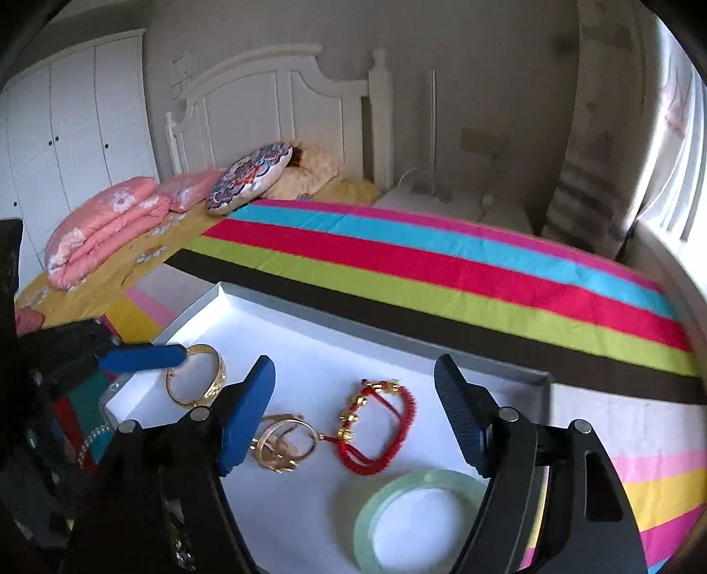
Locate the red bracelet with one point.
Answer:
(380, 424)

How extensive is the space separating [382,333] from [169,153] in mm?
2148

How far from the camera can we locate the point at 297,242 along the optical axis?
1.185 feet

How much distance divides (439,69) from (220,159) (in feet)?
3.98

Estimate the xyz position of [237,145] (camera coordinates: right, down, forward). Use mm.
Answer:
(-614, -764, 1177)

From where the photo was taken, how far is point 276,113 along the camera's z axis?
99.3 cm

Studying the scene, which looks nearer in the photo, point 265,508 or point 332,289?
point 265,508

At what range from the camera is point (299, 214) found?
440 millimetres

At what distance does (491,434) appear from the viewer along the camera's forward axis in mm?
67

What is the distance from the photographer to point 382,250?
1.082 ft

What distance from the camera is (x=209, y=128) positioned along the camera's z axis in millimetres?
1170

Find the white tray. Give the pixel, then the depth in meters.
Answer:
[380, 367], 0.195 meters

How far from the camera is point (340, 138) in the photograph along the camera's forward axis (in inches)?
38.32

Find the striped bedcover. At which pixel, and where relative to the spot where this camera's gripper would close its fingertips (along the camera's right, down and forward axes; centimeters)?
[442,260], offset (10.0, -7.4, 17.7)

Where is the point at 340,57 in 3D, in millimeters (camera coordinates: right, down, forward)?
(-61, -909, 765)

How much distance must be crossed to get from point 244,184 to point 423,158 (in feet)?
2.09

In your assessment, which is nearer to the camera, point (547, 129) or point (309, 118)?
point (547, 129)

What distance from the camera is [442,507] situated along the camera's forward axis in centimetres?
11.2

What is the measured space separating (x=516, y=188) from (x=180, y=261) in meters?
1.03

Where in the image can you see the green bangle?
(419, 512)

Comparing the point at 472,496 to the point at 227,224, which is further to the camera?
the point at 227,224
